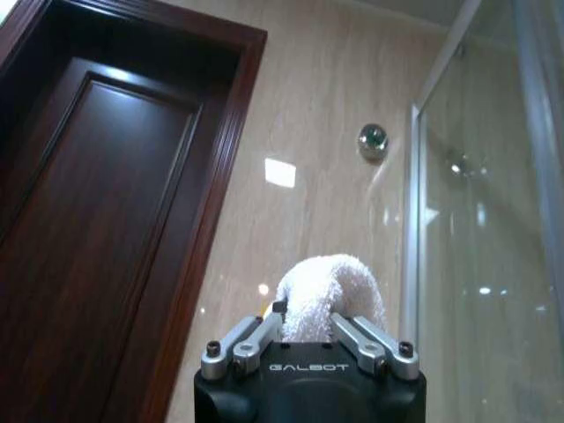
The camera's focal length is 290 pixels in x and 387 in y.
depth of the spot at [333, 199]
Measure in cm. 81.0 cm
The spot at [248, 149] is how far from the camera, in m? 0.850 m
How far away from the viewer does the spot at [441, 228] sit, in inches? 27.0 in
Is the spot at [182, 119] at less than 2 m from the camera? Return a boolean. True
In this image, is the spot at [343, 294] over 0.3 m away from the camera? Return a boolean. False
